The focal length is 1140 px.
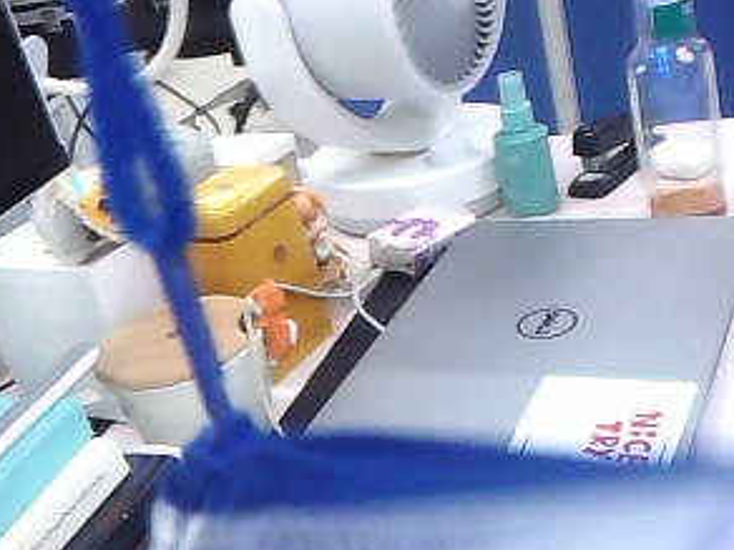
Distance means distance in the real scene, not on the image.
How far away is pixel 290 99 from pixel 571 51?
1843 millimetres

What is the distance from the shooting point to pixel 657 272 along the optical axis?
0.763 metres

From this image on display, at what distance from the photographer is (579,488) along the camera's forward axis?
0.596 meters

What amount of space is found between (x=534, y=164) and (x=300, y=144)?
0.195 m

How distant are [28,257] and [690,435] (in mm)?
439

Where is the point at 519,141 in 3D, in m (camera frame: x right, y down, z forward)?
(0.121, -0.107, 0.903)

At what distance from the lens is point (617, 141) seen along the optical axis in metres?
0.956

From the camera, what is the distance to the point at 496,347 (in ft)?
2.358

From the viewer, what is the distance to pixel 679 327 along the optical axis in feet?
2.269

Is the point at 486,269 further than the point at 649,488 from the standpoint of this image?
Yes

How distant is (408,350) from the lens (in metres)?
0.741

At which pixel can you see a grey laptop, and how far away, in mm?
[551, 330], 723 mm

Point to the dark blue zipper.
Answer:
[119, 151]

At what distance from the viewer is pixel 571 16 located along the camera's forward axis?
2.559 meters

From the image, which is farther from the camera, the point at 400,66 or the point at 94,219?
the point at 400,66

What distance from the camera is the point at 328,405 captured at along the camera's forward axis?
0.702 m

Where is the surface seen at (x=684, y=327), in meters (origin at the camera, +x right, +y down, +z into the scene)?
(0.196, 0.033, 0.691)

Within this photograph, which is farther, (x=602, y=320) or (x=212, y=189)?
(x=212, y=189)

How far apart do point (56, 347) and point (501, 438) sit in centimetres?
32.3
